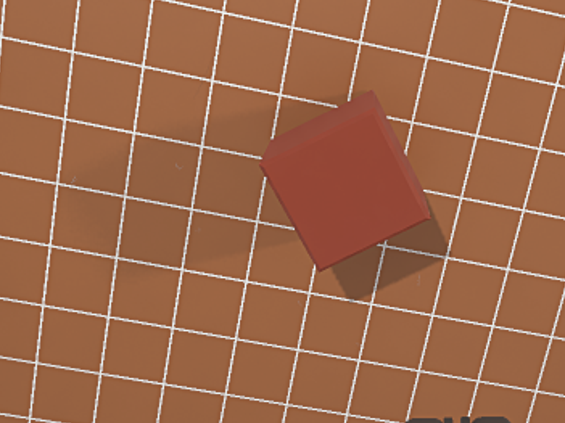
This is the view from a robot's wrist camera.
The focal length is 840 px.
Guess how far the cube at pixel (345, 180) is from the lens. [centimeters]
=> Depth: 21 centimeters.
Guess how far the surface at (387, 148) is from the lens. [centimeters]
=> Depth: 20 centimeters.
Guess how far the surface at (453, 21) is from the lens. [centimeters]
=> Depth: 22 centimeters.
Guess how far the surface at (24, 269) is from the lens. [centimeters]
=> Depth: 25 centimeters.
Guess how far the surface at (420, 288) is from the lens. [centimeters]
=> Depth: 25 centimeters.
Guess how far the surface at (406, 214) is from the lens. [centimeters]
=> Depth: 21 centimeters.
